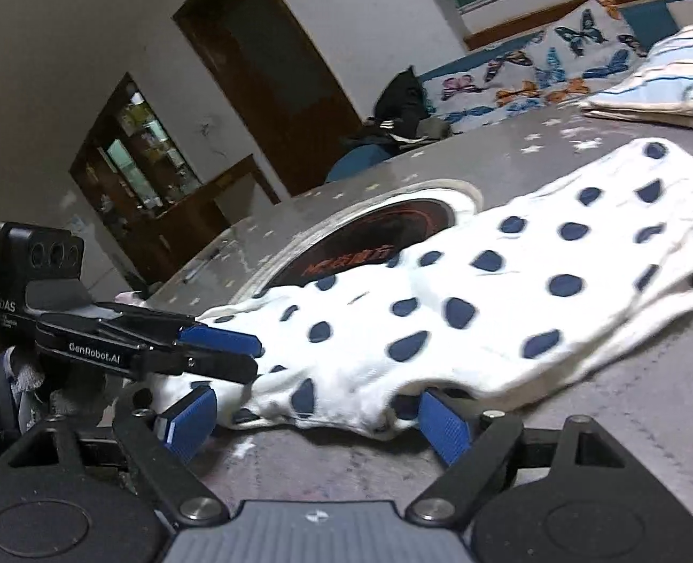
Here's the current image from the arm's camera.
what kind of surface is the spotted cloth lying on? a grey tabletop or covering with white stars
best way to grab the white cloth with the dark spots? pinch a raised fold or edge gently, then lift slowly
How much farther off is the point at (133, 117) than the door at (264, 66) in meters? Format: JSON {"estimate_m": 0.76}
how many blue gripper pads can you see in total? three
